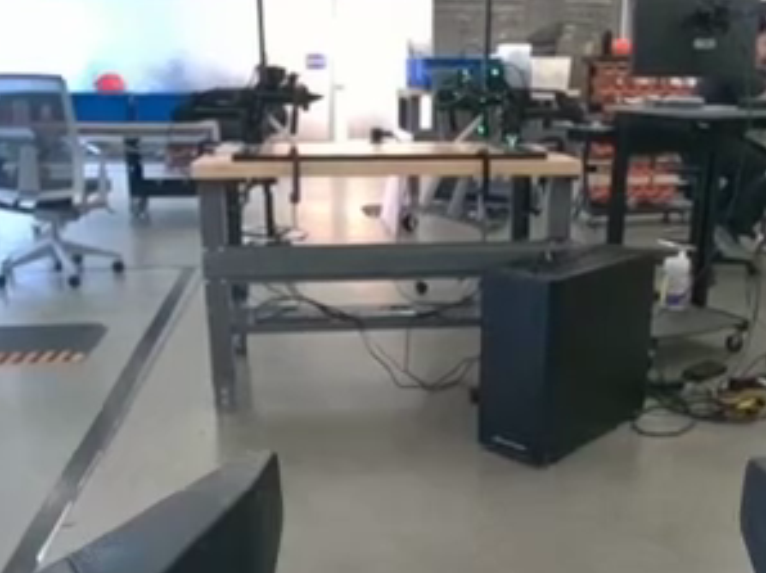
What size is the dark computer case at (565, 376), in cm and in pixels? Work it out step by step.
Real size ≈ 55.1 cm
Edges: (564, 456), (568, 253)
Size in pixels = √((568 - 564)² + (456 - 253)²) = 203 px
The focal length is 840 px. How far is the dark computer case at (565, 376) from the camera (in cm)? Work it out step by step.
Depth = focal length × real size / size in pixels = 840 × 55.1 / 203 = 228.0 cm
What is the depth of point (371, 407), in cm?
258.6
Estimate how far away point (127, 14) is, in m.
3.585
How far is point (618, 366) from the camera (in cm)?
240.1
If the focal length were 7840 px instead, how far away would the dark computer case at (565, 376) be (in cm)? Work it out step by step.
Depth = focal length × real size / size in pixels = 7840 × 55.1 / 203 = 2128.0 cm
